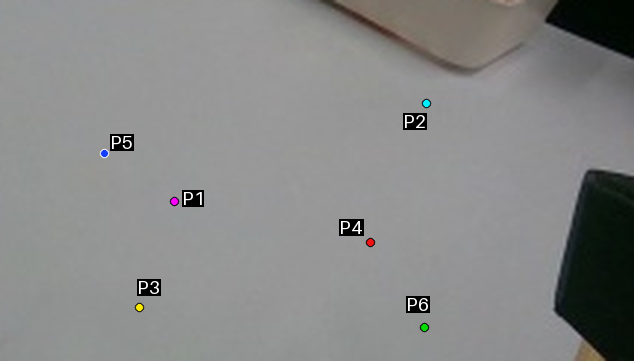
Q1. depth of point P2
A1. The camera is 37.7 centimeters from point P2.

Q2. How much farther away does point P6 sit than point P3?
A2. Something like 3.9 centimeters.

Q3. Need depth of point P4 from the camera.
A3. 26.3 centimeters or so.

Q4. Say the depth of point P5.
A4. Somewhere near 24.7 centimeters.

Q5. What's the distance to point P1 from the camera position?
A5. Roughly 24.1 centimeters.

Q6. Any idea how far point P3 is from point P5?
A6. Approximately 7.8 centimeters.

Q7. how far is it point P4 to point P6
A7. Looks like 4.2 centimeters.

